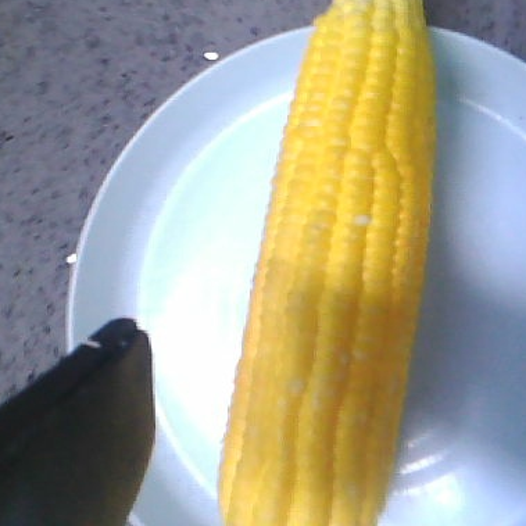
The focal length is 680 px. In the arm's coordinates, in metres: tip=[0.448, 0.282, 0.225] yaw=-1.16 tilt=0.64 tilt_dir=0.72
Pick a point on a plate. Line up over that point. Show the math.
Plate: pixel (525, 221)
Spot straight below the gripper: (415, 357)
Error right in the picture ≈ 0.031 m
Error up in the picture ≈ 0.040 m
Picture right, in the arm's axes = (cos(yaw), sin(yaw)) = (cos(-1.16), sin(-1.16)) = (0.399, -0.917)
Picture up, in the arm's axes = (-sin(yaw), cos(yaw)) = (0.917, 0.399)
Move = error right * picture right + error up * picture up = 0.031 * (0.399, -0.917) + 0.040 * (0.917, 0.399) = (0.049, -0.012) m
New position = tip + move = (0.448, 0.282) + (0.049, -0.012) = (0.497, 0.270) m
Length of the move = sqrt(0.049^2 + (-0.012)^2) = 0.050 m
Lined up already (within 0.02 m)? 0.050 >= 0.02, so no
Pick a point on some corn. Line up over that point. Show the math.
Corn: pixel (344, 278)
Spot straight below the gripper: (415, 357)
Error right in the picture ≈ -0.015 m
Error up in the picture ≈ 0.020 m
Picture right, in the arm's axes = (cos(yaw), sin(yaw)) = (cos(-1.16), sin(-1.16)) = (0.399, -0.917)
Picture up, in the arm's axes = (-sin(yaw), cos(yaw)) = (0.917, 0.399)
Move = error right * picture right + error up * picture up = -0.015 * (0.399, -0.917) + 0.020 * (0.917, 0.399) = (0.012, 0.022) m
New position = tip + move = (0.448, 0.282) + (0.012, 0.022) = (0.460, 0.304) m
Length of the move = sqrt(0.012^2 + 0.022^2) = 0.025 m
Lined up already (within 0.02 m)? 0.025 >= 0.02, so no
